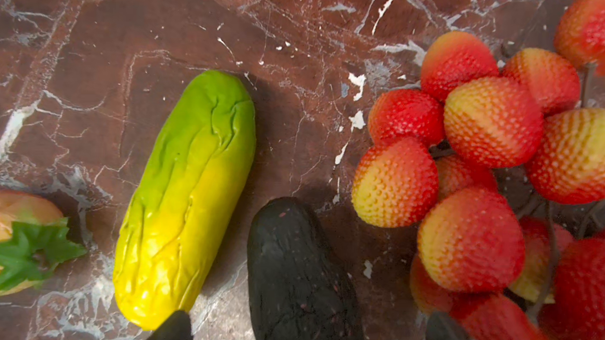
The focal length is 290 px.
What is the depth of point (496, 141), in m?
0.118
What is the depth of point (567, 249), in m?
0.113
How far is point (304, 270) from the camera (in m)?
0.125
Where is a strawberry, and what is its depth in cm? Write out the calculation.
Position in the image: (493, 110)
Opposite edges: (493, 77), (493, 167)
Apparent span = 167 - 77 = 90 px
True span ~ 3.6 cm
Distance = focal length * true span / apparent span = 290 * 3.6 / 90 = 11.6 cm
